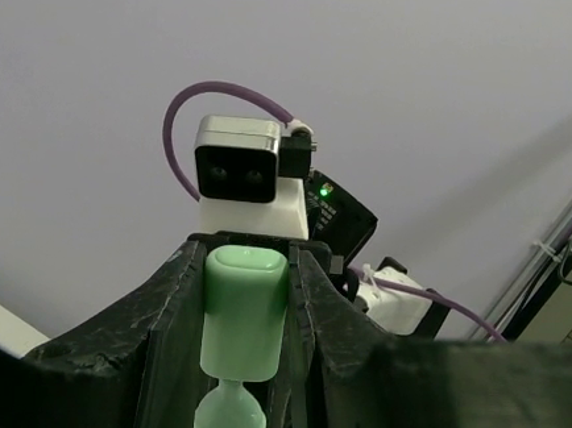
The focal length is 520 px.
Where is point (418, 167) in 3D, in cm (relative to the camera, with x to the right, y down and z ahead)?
(19.6, -6.9, 77.4)

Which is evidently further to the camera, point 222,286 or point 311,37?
point 311,37

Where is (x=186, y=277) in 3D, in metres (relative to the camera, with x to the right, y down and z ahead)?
(-0.022, 0.014, 0.115)

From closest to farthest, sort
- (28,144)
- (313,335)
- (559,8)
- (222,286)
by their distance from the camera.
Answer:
(313,335)
(222,286)
(559,8)
(28,144)

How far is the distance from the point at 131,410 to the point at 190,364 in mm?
48

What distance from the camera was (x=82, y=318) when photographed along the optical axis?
0.836m

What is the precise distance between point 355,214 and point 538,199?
1.798ft

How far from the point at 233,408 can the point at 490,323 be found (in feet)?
2.374

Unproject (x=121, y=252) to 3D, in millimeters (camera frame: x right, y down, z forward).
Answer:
(-262, 61, 819)

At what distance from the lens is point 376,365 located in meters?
0.040

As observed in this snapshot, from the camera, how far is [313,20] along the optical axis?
2.463 feet

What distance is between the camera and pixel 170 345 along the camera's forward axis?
9.2 centimetres

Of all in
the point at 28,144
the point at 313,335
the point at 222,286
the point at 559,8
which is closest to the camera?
the point at 313,335

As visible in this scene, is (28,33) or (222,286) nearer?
(222,286)

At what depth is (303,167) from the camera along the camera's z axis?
0.264 m

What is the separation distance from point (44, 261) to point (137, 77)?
1.097 feet

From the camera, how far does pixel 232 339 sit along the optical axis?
132mm

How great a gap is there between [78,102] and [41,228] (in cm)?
21.2

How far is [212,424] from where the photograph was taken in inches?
6.00

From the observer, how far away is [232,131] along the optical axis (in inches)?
10.10

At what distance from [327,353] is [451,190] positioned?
29.28 inches

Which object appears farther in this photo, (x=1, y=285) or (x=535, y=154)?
(x=1, y=285)

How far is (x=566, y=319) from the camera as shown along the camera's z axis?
371.2 centimetres
